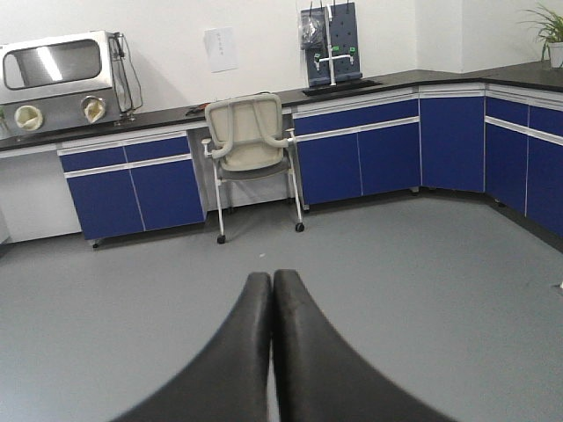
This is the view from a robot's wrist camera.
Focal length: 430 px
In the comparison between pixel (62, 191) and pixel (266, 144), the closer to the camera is pixel (266, 144).
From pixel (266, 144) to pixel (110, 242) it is 1.3 meters.
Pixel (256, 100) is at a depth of 2.4 meters.
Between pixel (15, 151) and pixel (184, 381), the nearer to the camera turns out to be pixel (184, 381).
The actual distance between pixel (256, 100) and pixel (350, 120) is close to 0.6 meters.
